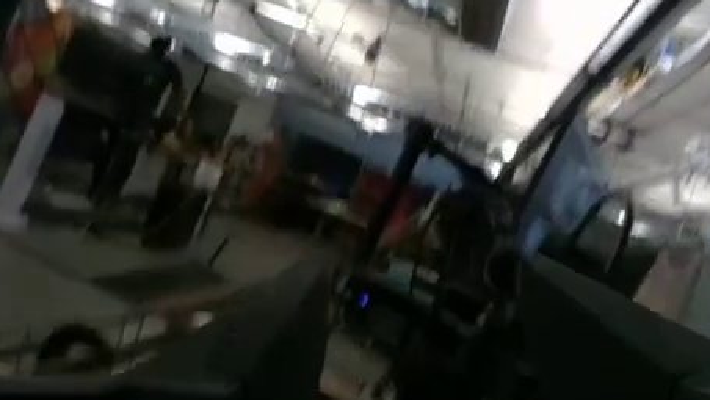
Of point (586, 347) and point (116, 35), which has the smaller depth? point (586, 347)
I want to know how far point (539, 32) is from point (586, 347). about 9.4 ft
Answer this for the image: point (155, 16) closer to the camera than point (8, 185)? no
